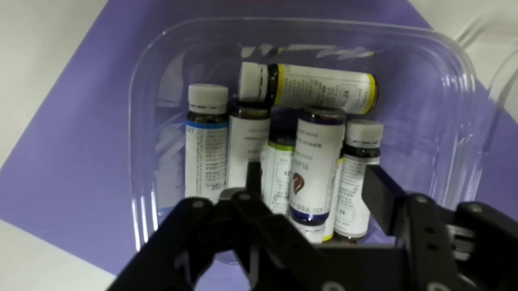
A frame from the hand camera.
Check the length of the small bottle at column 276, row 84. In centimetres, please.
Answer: Approximately 7.7 centimetres.
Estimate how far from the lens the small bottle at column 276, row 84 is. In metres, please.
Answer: The small bottle at column 276, row 84 sits about 0.157 metres away.
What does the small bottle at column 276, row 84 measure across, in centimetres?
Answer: Best guess: 2.0 centimetres.
